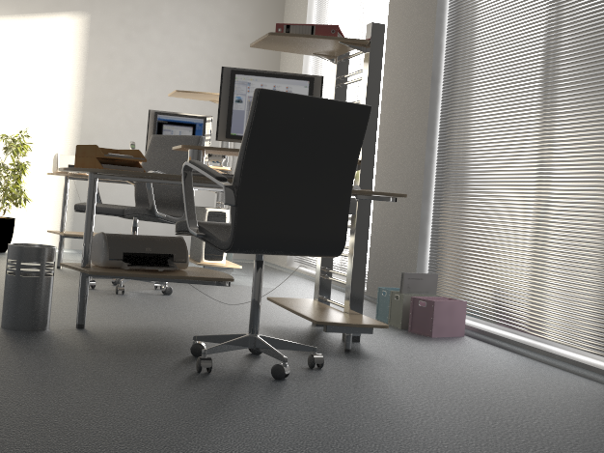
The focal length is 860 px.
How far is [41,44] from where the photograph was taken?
8.11 meters

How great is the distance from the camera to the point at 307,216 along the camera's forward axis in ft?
10.6

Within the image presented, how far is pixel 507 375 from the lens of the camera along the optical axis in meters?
3.65

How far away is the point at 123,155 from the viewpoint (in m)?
4.04

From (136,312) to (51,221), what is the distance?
13.0ft

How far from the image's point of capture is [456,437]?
101 inches

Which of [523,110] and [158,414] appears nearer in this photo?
[158,414]

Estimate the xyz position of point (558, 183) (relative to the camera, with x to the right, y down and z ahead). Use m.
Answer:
(1.25, -0.21, 4.18)

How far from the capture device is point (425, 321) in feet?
15.2

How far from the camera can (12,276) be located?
3.76m

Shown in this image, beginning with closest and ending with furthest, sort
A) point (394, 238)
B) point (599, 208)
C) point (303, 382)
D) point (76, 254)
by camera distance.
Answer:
point (303, 382) → point (599, 208) → point (394, 238) → point (76, 254)

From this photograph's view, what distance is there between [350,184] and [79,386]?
124cm

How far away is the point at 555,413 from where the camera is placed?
2.99m

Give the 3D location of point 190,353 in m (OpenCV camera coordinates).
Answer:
(-0.46, 0.52, 3.54)

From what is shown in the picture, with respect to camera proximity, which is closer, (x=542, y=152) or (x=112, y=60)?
(x=542, y=152)

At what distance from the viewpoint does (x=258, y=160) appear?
3.06 m

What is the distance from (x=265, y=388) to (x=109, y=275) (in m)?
1.25

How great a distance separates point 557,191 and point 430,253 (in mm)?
1373

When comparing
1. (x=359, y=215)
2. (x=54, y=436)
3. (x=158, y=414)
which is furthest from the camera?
(x=359, y=215)

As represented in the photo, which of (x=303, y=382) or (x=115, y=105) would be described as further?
(x=115, y=105)

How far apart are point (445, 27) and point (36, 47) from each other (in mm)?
4384

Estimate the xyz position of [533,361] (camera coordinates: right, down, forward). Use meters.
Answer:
(1.09, 0.63, 4.06)

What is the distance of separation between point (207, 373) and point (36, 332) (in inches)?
38.6
